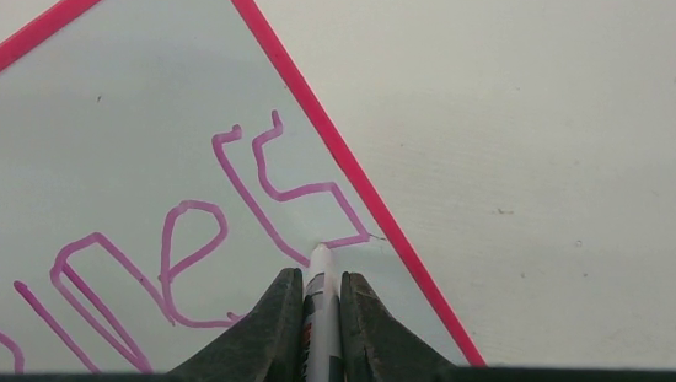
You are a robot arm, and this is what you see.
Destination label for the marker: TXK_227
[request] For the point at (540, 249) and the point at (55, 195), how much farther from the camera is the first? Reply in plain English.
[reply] Close to 0.164 meters.
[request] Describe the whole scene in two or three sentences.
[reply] A dark two-fingered gripper holds a white marker against a pale surface where purple letters have been written. Red strips run along the edges of the writing area. Beyond one strip is a plain off-white surface with a few small specks.
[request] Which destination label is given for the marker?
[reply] TXK_227
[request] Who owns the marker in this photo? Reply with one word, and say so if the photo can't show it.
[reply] Unknown
